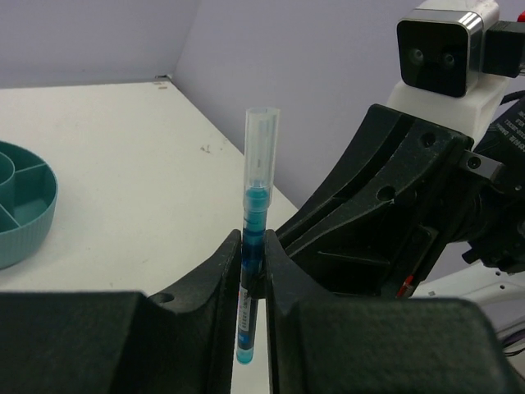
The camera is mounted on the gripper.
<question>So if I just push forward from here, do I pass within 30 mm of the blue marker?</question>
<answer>nope</answer>
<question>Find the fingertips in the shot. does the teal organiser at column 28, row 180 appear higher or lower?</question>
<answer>higher</answer>
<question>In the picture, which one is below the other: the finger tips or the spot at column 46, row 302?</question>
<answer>the spot at column 46, row 302</answer>
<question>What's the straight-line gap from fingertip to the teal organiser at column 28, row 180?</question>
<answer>393 mm</answer>
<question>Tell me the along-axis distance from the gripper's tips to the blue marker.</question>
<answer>14 mm</answer>
